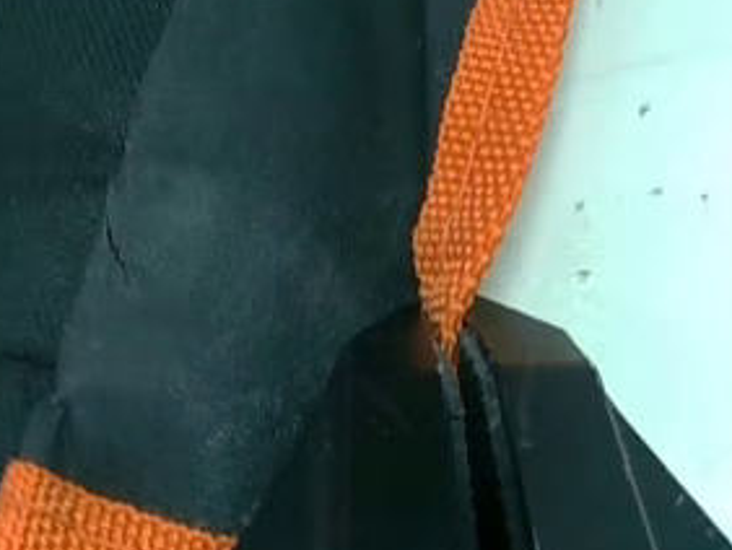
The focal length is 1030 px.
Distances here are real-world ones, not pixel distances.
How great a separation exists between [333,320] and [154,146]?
3.0 cm

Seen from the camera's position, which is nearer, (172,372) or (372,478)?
(372,478)

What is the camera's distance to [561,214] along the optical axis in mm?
101

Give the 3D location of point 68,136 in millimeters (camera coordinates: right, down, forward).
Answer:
(-33, -16, 114)

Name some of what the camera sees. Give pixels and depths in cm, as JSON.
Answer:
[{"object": "orange edging", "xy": [491, 110], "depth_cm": 10.4}]

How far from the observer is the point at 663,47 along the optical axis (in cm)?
10.6

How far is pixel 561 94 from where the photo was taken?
0.345 ft

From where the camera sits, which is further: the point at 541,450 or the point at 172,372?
the point at 172,372

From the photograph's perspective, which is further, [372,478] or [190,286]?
[190,286]

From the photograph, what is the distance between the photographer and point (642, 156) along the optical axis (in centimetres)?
10.2

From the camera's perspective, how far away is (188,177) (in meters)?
0.107

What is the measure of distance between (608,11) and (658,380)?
4.1 centimetres

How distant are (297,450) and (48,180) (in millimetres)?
53

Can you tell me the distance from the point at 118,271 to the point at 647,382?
5.3cm

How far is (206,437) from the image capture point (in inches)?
3.71

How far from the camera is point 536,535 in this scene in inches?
2.53

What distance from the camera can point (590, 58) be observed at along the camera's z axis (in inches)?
4.19

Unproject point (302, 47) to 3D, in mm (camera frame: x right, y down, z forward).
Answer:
(-7, -25, 112)
